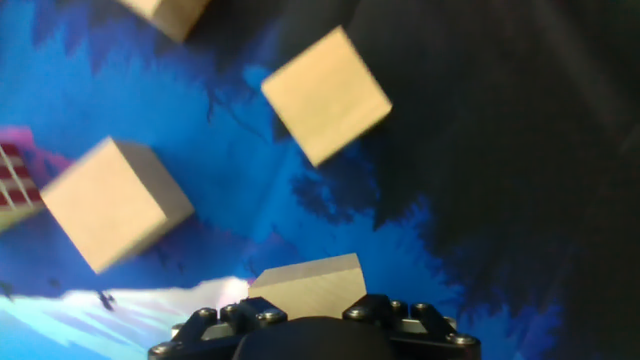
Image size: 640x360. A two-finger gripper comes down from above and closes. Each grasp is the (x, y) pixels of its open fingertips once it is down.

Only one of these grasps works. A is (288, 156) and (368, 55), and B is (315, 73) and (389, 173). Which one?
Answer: A

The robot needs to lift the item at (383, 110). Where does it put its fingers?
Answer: [[277, 139], [376, 69]]

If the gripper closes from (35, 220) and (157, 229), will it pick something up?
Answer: No

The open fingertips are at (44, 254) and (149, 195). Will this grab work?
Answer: No

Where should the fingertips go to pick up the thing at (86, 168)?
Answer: [[85, 152], [170, 248]]

